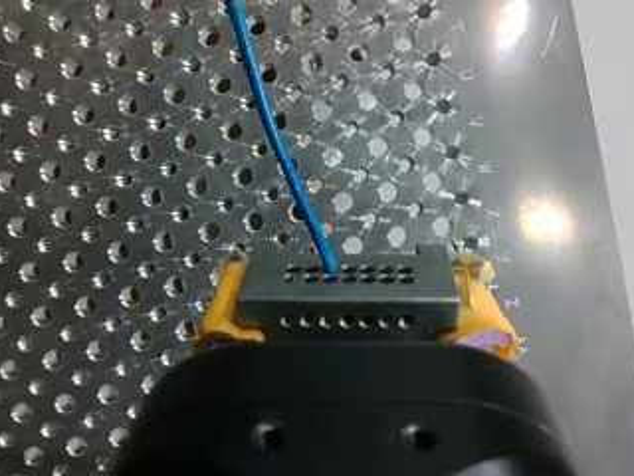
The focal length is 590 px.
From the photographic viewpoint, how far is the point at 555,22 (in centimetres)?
26.3

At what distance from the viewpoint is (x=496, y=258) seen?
270 millimetres

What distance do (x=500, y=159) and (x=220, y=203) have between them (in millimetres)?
129

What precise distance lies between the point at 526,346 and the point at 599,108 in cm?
11.4

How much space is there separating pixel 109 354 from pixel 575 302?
8.55 inches

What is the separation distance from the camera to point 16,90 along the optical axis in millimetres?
272

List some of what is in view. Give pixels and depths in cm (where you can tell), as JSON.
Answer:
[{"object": "blue cable", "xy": [276, 139]}, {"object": "black connector", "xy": [345, 290], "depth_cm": 11.2}]

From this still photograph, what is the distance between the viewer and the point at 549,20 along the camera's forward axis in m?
0.26

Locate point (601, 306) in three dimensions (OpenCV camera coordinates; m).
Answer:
(0.131, 0.032, 0.268)

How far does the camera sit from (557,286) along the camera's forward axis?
26.9cm

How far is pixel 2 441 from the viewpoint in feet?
0.94

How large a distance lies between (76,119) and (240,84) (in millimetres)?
74

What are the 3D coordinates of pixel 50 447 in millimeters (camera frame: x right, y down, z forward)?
(-125, 98, 287)

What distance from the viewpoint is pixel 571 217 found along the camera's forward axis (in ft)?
0.88

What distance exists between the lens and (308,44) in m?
0.27
